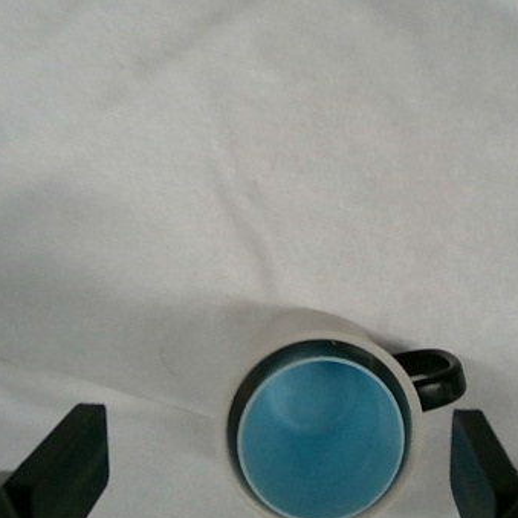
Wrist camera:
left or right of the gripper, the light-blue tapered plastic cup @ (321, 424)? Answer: right
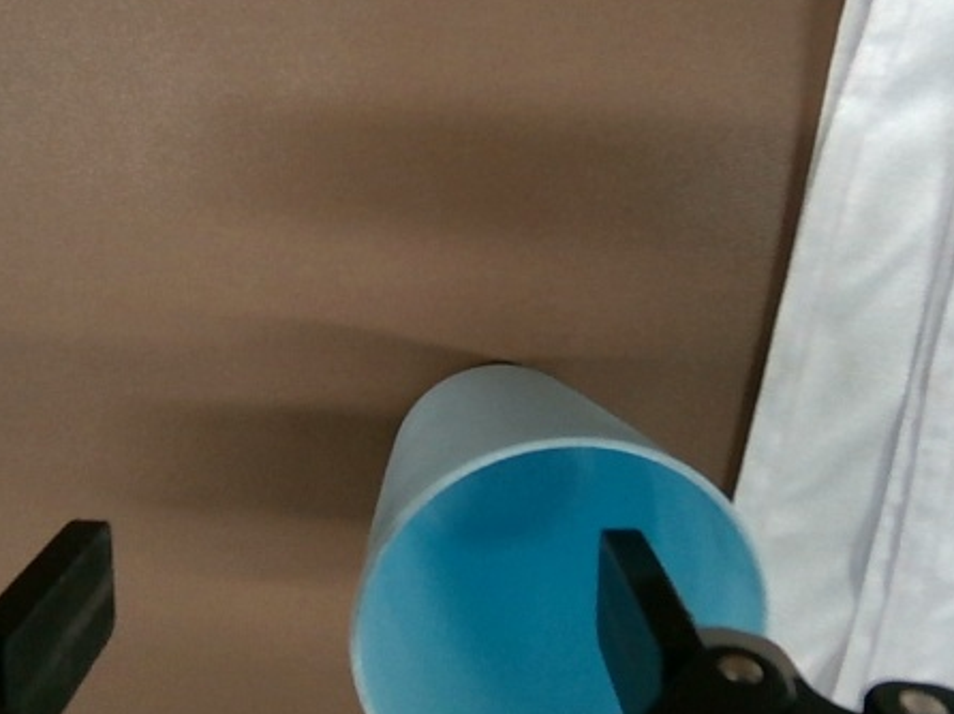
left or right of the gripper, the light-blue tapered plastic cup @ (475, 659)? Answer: right
